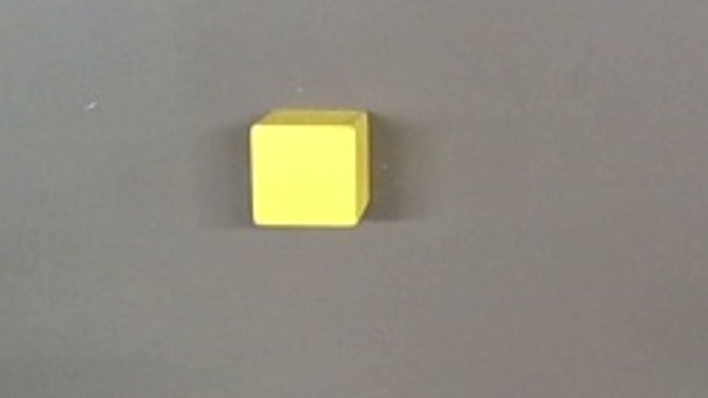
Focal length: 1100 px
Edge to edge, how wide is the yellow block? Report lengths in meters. 0.055
